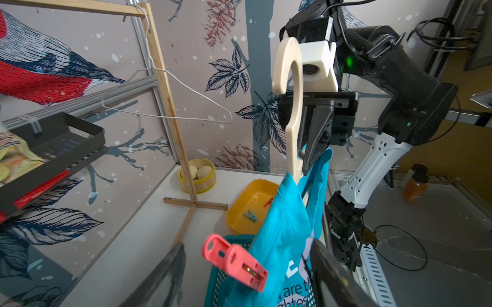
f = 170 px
Distance, please: fingertips to the red clothespin at column 231, row 258. Report lengths in mm.
=> 10 millimetres
